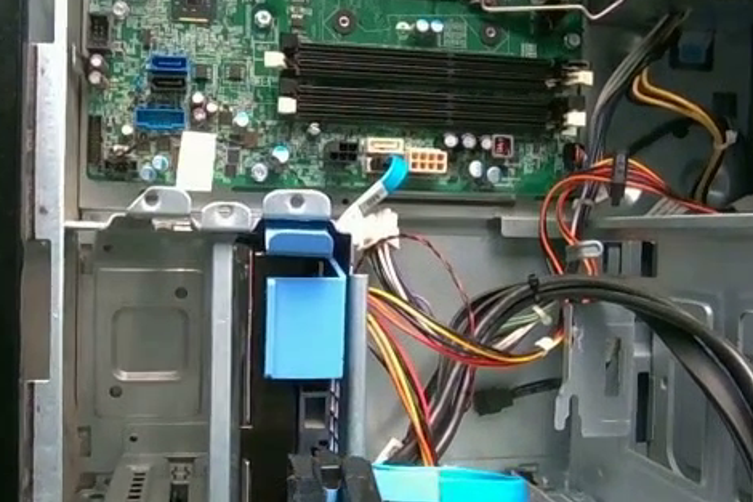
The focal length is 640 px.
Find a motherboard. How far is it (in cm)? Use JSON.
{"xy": [292, 31], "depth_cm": 30.6}
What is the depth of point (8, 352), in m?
0.139
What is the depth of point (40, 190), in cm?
14.5
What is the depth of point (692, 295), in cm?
25.4
